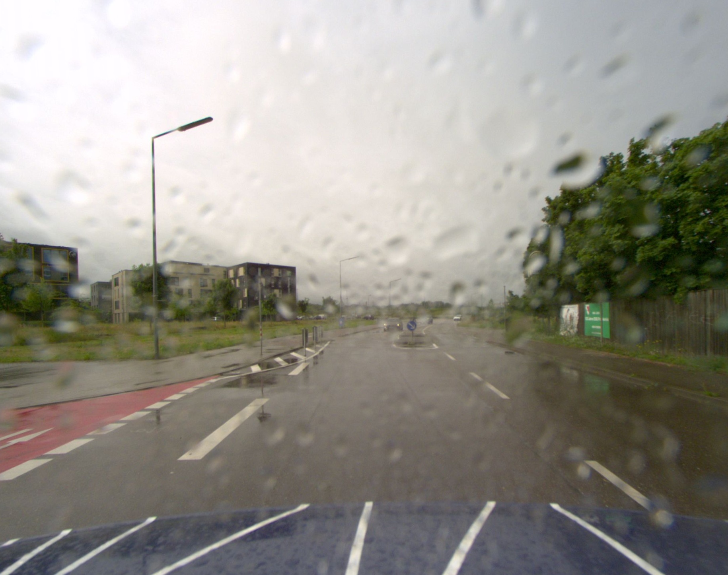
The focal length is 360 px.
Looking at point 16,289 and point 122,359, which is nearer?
point 122,359

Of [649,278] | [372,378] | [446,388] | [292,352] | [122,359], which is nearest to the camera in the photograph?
[446,388]

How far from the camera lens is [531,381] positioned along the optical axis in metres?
8.85

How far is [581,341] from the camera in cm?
1498

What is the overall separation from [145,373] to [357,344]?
38.8ft

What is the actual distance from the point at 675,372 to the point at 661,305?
3123mm

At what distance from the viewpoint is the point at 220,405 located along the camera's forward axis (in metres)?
6.97

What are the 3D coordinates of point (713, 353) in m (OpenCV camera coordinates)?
(9.09, 1.74, 9.12)

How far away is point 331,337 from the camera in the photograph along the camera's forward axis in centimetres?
2750

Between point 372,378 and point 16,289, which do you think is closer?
point 372,378

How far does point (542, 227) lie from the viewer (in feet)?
73.6

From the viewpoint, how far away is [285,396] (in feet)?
25.3

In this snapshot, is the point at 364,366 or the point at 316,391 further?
the point at 364,366

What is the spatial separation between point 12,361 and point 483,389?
17812 millimetres

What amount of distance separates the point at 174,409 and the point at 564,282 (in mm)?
19223

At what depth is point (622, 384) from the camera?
8.27 m

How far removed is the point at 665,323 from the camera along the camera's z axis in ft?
36.7

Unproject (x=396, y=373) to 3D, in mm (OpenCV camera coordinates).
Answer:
(932, 2514, 10211)

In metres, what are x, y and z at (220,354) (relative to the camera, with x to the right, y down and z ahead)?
(-6.24, 2.99, 15.73)

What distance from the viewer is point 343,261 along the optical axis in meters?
45.0

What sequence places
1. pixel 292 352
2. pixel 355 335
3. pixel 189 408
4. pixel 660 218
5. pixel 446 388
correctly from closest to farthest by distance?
pixel 189 408, pixel 446 388, pixel 660 218, pixel 292 352, pixel 355 335

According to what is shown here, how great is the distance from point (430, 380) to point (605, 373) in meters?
4.71

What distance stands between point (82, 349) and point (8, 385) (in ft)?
38.1
